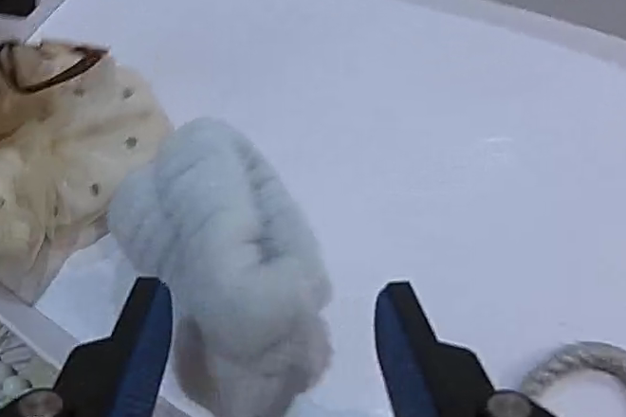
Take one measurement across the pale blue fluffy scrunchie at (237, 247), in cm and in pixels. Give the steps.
True size ≈ 8.8 cm
Edges: (167, 137), (291, 408)
Size in the image = √((291 − 167)² + (408 − 137)²) = 298 px
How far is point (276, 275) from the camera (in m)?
0.131
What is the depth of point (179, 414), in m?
0.161
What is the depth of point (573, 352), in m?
0.140
